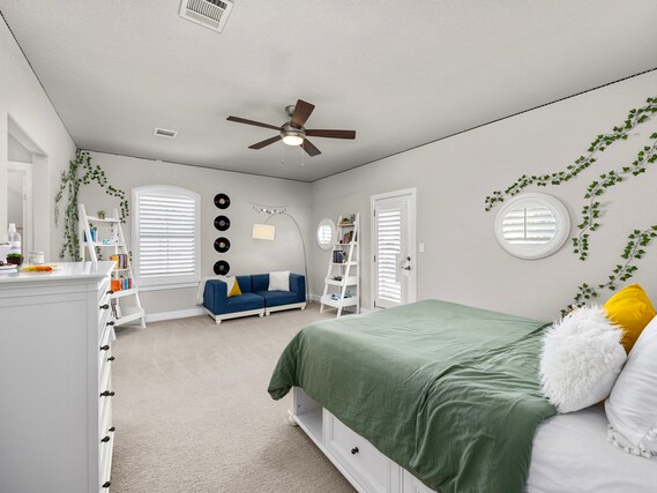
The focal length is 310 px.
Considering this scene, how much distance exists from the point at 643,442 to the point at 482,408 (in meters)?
0.43

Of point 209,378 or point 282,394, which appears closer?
point 282,394

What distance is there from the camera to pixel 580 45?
6.88 ft

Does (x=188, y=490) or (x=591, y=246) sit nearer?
(x=188, y=490)

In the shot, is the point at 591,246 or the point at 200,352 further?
the point at 200,352

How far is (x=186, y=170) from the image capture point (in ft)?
17.7

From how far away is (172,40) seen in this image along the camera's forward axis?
2175mm

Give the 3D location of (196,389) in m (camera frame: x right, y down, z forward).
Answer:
(-1.17, 1.28, 2.82)

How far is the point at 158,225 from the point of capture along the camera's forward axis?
517 cm

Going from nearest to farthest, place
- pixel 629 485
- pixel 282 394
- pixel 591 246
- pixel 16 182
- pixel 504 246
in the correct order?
1. pixel 629 485
2. pixel 282 394
3. pixel 591 246
4. pixel 504 246
5. pixel 16 182

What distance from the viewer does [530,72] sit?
2.43m

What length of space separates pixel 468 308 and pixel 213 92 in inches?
118

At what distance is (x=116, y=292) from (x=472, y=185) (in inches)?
189

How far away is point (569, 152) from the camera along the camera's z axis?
9.23 ft

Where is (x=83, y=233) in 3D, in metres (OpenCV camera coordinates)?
(-3.19, -0.16, 4.19)

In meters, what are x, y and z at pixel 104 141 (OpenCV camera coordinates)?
(-2.99, -1.41, 4.27)

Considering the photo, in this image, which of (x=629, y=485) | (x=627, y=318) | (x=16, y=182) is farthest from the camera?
(x=16, y=182)

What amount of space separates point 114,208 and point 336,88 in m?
4.00

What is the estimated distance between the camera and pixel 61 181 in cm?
364

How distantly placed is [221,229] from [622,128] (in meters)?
5.52

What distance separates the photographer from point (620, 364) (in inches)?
38.0

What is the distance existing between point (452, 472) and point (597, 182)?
2849mm

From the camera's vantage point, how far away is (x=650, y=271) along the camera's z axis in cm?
237
